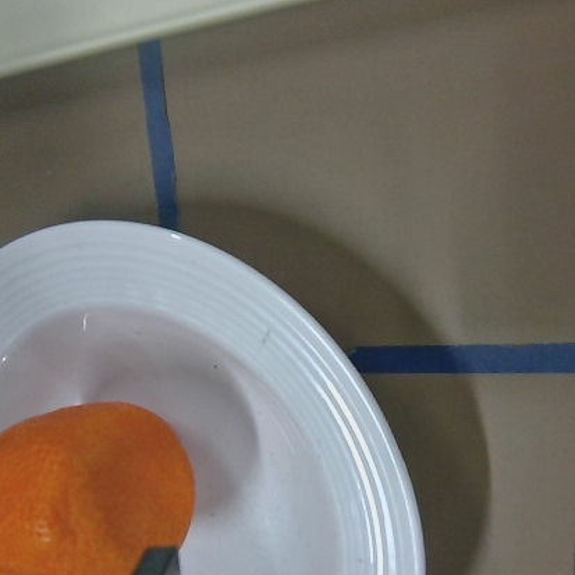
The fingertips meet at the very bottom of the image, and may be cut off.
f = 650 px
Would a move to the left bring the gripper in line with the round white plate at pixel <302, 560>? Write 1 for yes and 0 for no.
1
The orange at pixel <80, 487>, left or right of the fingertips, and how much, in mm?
Left by 88 millimetres
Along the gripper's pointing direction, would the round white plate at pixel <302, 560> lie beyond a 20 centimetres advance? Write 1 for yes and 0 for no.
0
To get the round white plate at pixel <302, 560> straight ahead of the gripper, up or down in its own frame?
Down
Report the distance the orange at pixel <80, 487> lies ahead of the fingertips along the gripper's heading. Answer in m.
Roughly 0.041 metres
